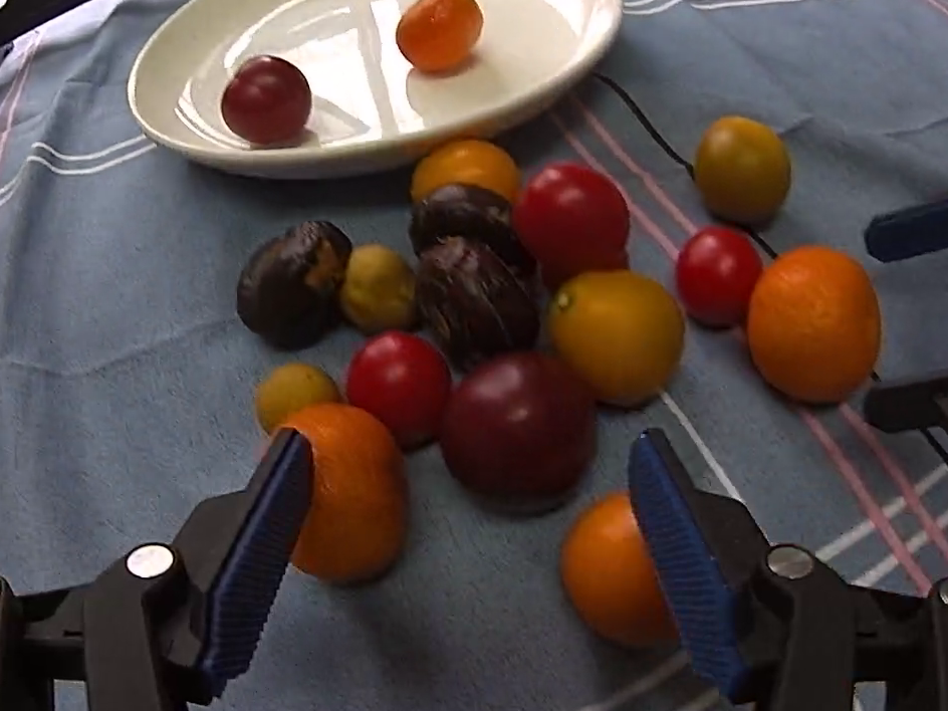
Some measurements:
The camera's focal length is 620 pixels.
(1) Using the large orange at column 814, row 323 as the baseline, is the small mandarin closer to the camera or farther from it?
Solution: farther
(2) To reach the dark red plum at column 269, row 101, which way would the small mandarin need to slide across the image, right or left?
Solution: left
(3) If the robot picked up the large orange at column 814, row 323, which horizontal direction would it need to carry it to reach the small mandarin?
Solution: left
(4) In the picture, would the dark red plum at column 269, row 101 be moved right or left to get to the big dark plum at column 520, row 426?
Solution: right
(5) Answer down or up: on screen, which way is the dark red plum at column 269, row 101 from the big dark plum at column 520, row 426?
Solution: up
